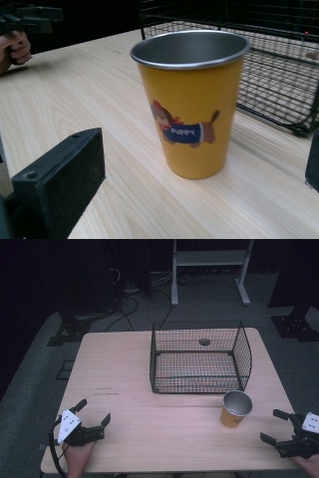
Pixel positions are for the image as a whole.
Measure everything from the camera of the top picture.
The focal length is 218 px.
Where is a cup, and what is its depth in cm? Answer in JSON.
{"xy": [191, 100], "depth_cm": 14.2}
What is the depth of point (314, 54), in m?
0.422
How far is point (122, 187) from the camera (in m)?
0.197
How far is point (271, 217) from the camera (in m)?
0.164
